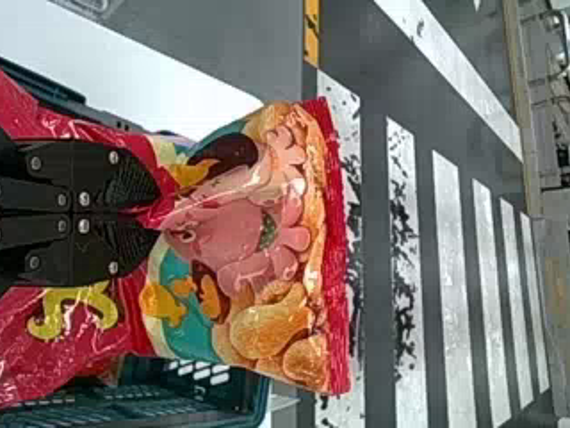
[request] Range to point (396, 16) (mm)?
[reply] The depth of point (396, 16) is 2926 mm.
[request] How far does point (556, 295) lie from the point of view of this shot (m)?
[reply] From the lens, point (556, 295) is about 5.768 m away.
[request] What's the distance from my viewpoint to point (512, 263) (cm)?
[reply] In this image, the depth of point (512, 263) is roughly 445.6 cm.
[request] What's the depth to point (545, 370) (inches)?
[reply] Seen from the camera, point (545, 370) lies at a depth of 195.9 in.
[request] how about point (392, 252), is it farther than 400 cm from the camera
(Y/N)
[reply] N
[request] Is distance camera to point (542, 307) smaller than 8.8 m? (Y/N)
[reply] Y
